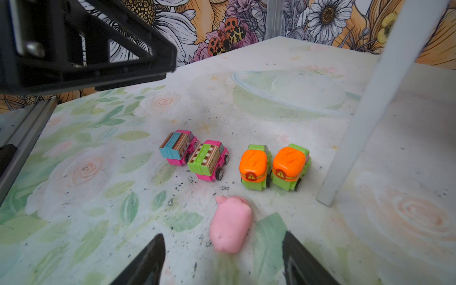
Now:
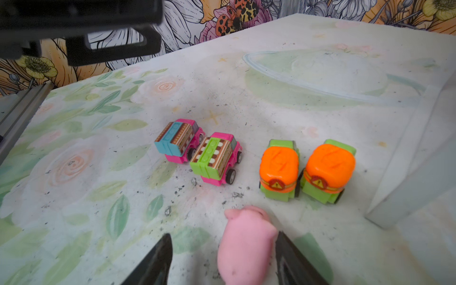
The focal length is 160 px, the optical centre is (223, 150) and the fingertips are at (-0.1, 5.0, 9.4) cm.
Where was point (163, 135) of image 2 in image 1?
[166, 143]
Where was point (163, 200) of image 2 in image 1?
[166, 194]
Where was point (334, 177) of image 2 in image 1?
[290, 169]
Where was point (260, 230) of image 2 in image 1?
[240, 209]
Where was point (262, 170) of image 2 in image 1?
[241, 166]
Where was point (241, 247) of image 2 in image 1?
[225, 219]
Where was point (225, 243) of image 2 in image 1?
[215, 219]
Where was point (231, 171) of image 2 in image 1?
[219, 170]
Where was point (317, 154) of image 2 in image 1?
[280, 154]
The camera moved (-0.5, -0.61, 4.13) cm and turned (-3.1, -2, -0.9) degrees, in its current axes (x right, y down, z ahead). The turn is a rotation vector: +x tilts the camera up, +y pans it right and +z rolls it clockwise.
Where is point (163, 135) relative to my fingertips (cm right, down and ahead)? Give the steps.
Same point in image 1: (166, 143)
Lens distortion: small
Corrected for the turn = (166, 143) rotated by (3.1, 2, 0.9) degrees = (172, 134)
Parallax in x = 172 − 163 = 9 px, too small to triangulate
Depth by eye ≈ 14.7 cm
Right of the camera ≈ -5.5 cm
Down from the camera ≈ -1.2 cm
From the fingertips = (right, down, depth) − fingertips = (-5.5, -1.2, 14.7) − (-0.1, 5.0, 9.4) = (-5.4, -6.2, 5.3) cm
If I closed now, would that point be between the fingertips? no
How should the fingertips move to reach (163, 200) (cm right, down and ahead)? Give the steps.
Same point in image 1: (166, 194)
Lens distortion: small
Corrected for the turn = (166, 194) rotated by (3.1, 2, 0.9) degrees = (172, 184)
Parallax in y = 184 − 200 = -16 px
Pixels from centre = 184 − 150 = 34 px
Depth = (focal length × move down − pixels from centre × move ahead) ÷ parallax = (160 × (-0.61) − 34 × 4.13) ÷ (-16) = (-97.6 − 140.42) ÷ (-16) = -238.02 ÷ (-16) = 14.9 cm
Right of the camera ≈ -5.6 cm
Down from the camera ≈ 4.4 cm
From the fingertips = (right, down, depth) − fingertips = (-5.6, 4.4, 14.9) − (-0.1, 5.0, 9.4) = (-5.5, -0.6, 5.5) cm
If I closed now, would that point be between the fingertips? no
